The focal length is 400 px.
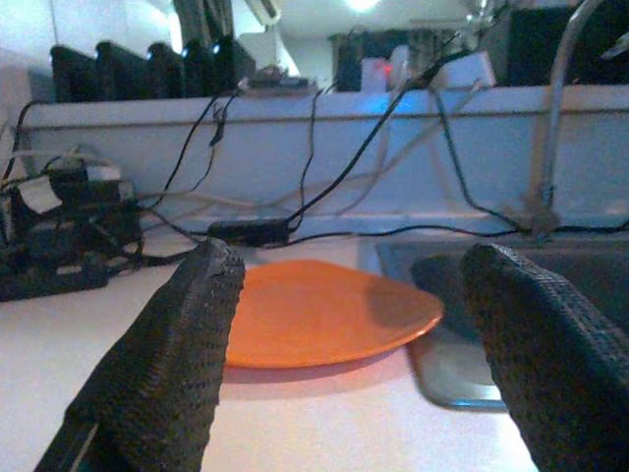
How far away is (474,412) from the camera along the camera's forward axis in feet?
0.773

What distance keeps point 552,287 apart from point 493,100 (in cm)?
64.0

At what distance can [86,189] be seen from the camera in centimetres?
62.4

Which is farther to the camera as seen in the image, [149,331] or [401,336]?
[401,336]

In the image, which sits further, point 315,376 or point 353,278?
point 353,278

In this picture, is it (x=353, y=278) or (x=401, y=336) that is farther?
(x=353, y=278)

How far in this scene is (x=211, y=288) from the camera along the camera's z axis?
0.081 meters

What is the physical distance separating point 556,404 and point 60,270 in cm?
52.3

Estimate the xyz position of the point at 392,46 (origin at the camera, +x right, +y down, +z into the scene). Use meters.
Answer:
(0.128, -0.334, 0.679)

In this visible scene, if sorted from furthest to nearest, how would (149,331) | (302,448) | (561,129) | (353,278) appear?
(561,129), (353,278), (302,448), (149,331)

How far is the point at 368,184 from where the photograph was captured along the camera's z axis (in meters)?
0.685

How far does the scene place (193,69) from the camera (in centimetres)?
72.1

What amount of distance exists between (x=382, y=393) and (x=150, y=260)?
1.354 feet

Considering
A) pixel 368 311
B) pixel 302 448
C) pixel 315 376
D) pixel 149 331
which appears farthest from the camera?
pixel 368 311

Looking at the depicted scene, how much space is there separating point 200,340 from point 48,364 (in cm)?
30.2

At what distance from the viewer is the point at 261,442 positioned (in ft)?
0.706

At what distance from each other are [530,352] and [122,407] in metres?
0.068

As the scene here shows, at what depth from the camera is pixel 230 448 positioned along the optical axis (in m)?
0.211

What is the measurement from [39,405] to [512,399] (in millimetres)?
286

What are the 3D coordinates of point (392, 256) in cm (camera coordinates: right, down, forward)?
(10.7, 2.3, 57.4)

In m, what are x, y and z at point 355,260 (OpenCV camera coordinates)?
(0.052, 0.028, 0.562)

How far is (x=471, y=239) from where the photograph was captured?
65.6cm

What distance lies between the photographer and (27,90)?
724 millimetres
